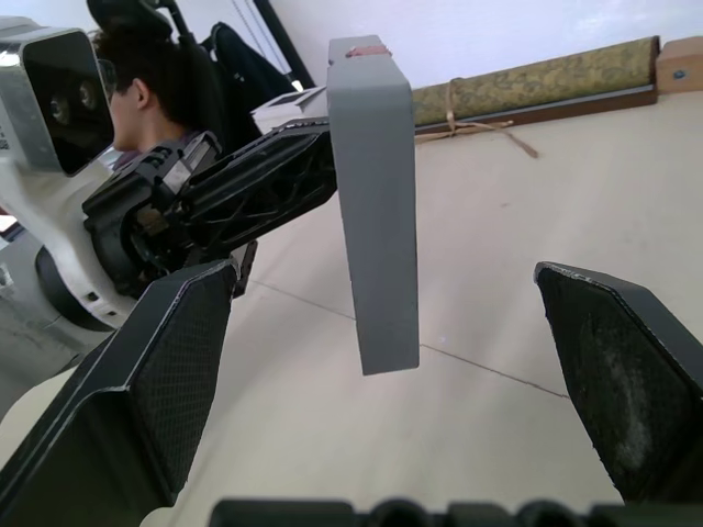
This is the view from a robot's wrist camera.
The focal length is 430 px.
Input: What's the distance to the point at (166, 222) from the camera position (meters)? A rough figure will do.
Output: 0.14
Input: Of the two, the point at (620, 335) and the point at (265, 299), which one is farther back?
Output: point at (265, 299)
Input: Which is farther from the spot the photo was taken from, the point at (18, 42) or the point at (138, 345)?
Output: point at (18, 42)
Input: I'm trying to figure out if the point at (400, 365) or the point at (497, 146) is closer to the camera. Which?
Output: point at (400, 365)
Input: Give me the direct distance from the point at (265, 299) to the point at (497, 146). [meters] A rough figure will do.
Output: 0.29
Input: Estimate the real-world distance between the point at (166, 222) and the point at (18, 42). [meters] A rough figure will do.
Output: 0.06
